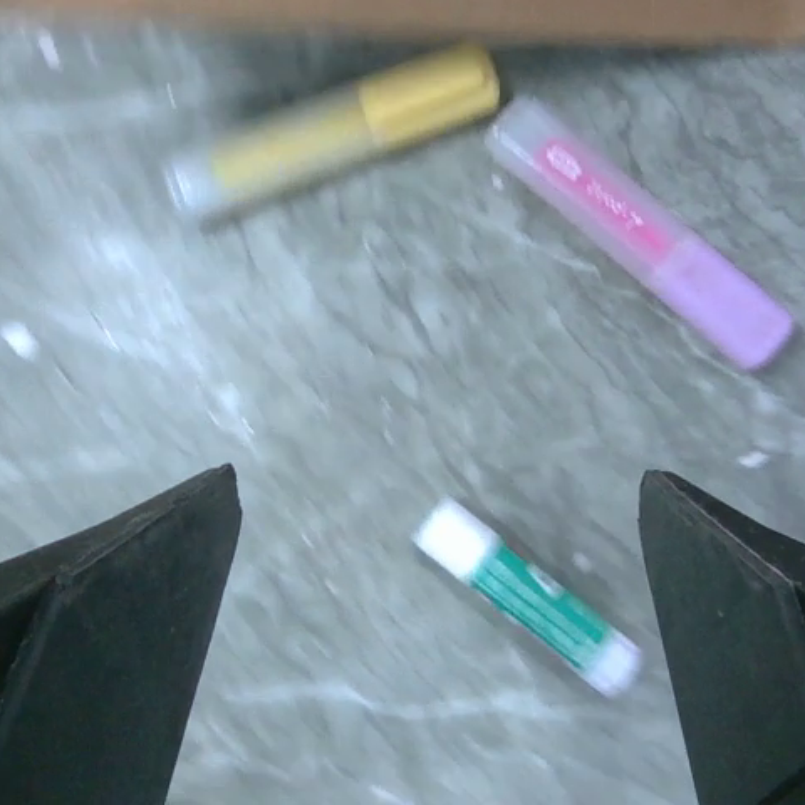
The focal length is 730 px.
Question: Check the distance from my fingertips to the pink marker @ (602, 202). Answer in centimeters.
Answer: 12.9 cm

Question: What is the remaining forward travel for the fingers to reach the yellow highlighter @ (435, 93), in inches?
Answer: 5.9 in

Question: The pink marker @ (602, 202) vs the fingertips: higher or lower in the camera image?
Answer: higher

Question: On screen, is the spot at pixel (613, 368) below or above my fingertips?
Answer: above

